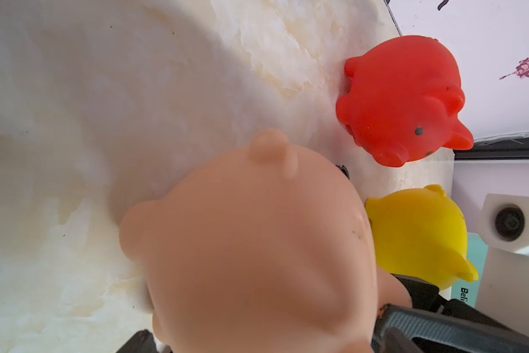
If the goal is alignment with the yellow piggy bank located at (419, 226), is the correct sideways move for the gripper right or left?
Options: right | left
right
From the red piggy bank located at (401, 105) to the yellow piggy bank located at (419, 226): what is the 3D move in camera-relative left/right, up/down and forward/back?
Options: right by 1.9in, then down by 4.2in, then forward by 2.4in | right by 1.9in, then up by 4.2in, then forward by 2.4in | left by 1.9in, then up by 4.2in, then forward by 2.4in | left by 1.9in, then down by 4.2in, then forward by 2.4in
right by 1.9in, then down by 4.2in, then forward by 2.4in
